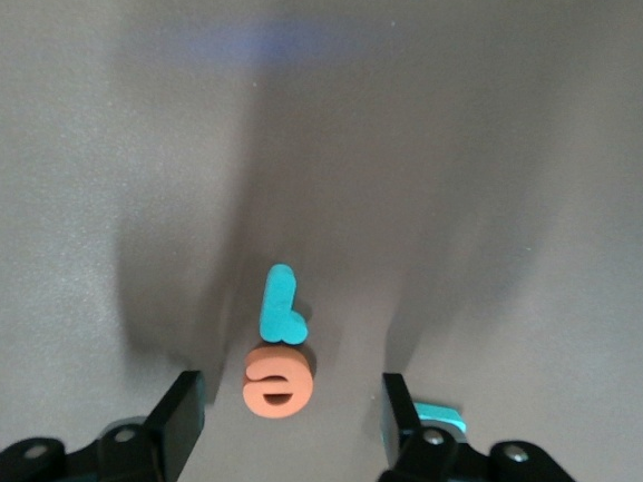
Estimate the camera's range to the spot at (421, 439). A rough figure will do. About 11 cm.
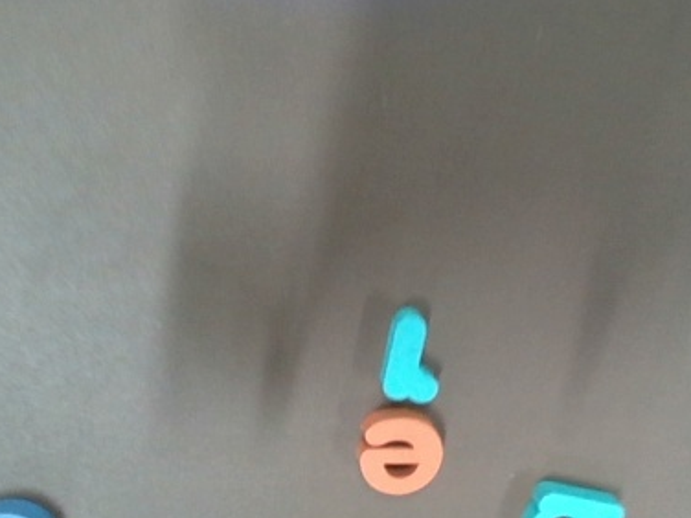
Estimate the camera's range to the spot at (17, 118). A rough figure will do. About 19 cm.
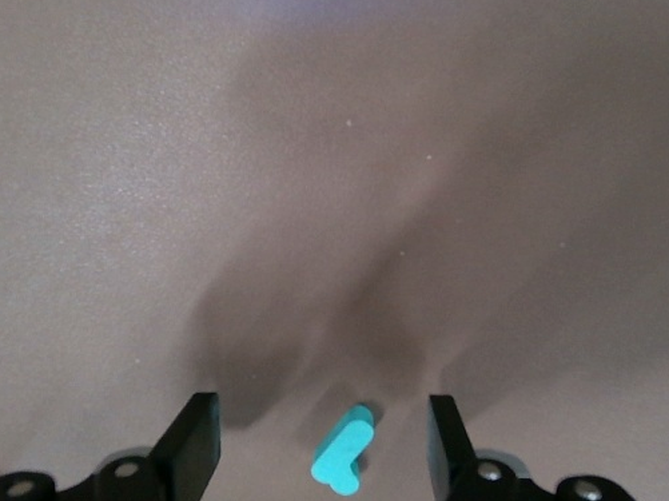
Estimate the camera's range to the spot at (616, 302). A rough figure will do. About 15 cm.
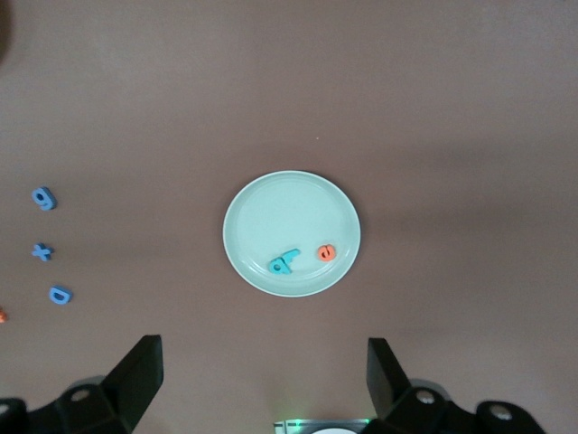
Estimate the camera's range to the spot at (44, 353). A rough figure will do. About 64 cm.
